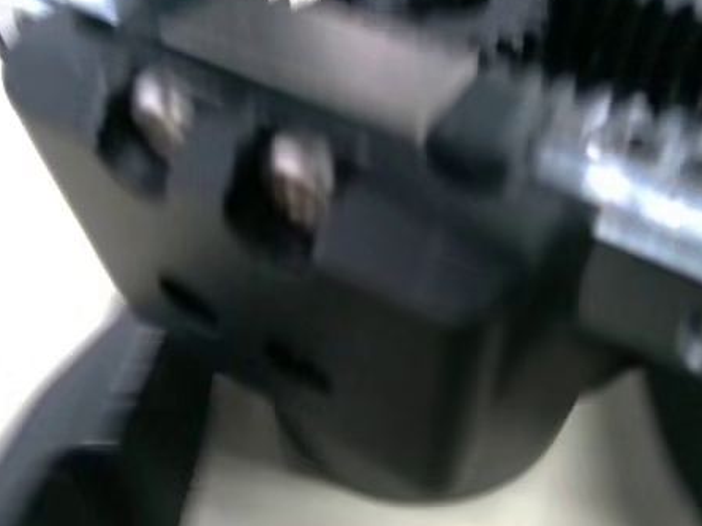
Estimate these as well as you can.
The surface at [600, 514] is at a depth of 8.3 cm.
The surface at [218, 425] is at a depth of 9.2 cm.
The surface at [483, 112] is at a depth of 4.1 cm.
